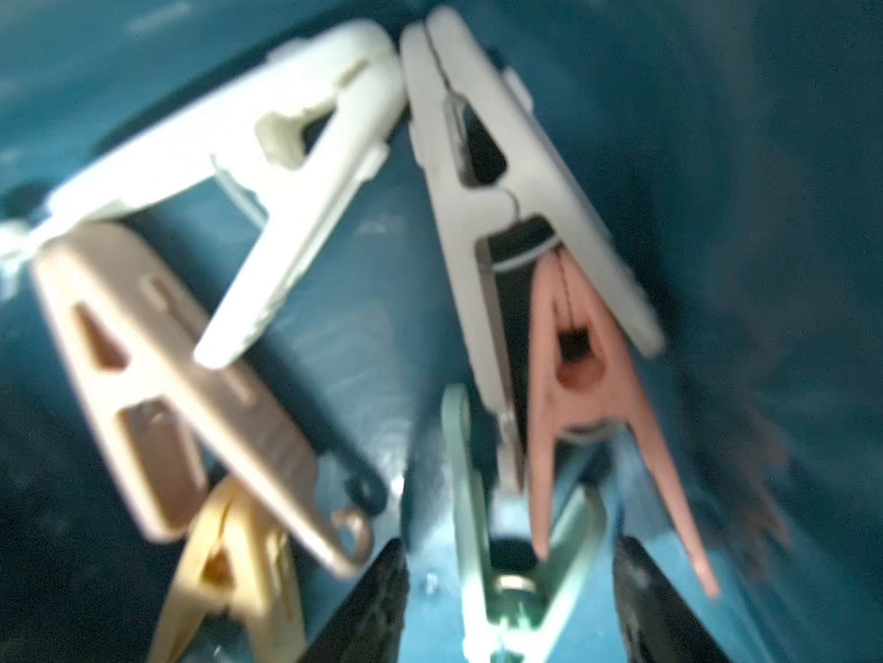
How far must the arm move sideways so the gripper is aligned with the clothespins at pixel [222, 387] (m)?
Left by 0.053 meters.

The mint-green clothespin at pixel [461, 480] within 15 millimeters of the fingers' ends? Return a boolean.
False

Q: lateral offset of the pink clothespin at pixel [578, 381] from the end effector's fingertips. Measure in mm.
Right by 14 millimeters.

